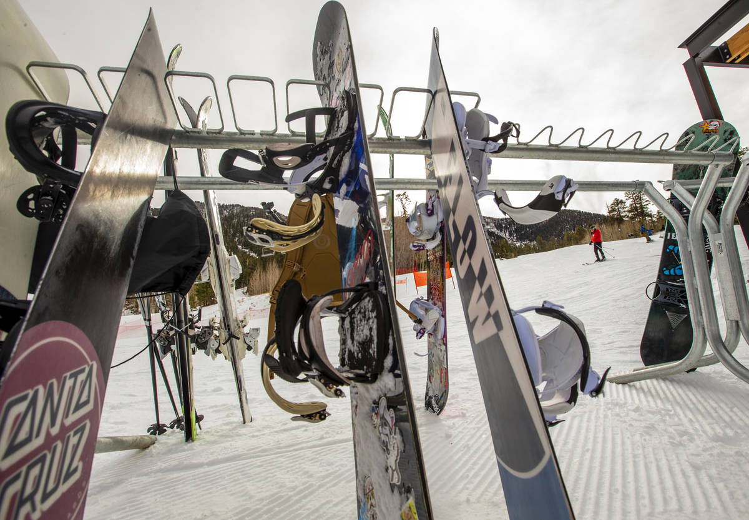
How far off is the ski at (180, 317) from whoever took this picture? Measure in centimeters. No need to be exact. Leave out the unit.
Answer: 167
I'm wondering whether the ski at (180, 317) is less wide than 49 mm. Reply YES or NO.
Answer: NO
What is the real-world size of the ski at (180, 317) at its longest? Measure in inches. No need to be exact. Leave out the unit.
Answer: 64
